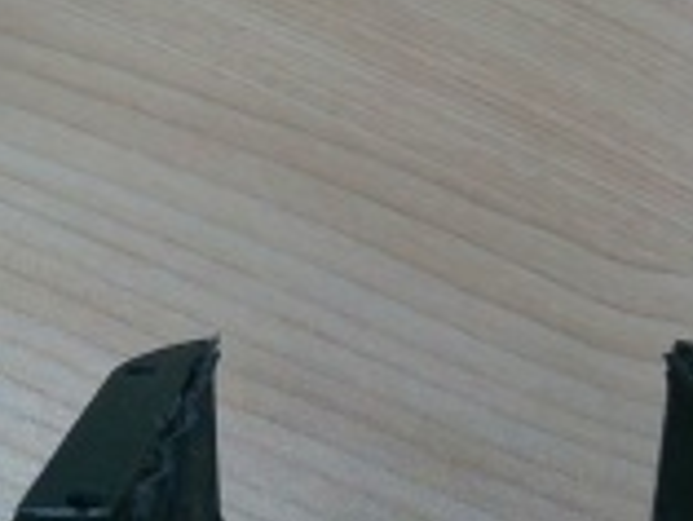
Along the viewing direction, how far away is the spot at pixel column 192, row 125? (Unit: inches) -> Roughly 6.7 in.
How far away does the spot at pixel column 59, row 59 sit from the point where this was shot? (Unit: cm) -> About 17.5 cm from the camera.
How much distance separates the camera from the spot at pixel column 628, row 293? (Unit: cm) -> Around 16.2 cm.
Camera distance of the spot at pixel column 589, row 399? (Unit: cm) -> Approximately 14.9 cm.
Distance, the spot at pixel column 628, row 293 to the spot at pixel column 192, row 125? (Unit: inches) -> Around 3.2 in.
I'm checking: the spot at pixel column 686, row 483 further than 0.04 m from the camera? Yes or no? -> yes
